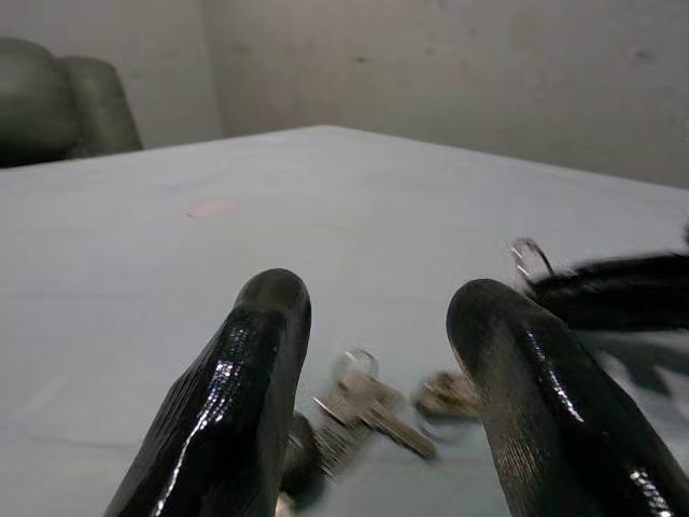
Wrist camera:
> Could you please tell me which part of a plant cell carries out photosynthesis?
Photosynthesis takes place in the chloroplasts.
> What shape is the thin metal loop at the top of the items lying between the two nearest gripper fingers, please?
Round, like a ring.
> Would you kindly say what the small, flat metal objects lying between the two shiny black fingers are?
They appear to be keys.
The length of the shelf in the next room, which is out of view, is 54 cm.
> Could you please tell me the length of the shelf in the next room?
54 cm.
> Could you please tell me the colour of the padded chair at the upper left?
The padded chair is dark green.
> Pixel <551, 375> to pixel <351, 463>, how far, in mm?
132 mm
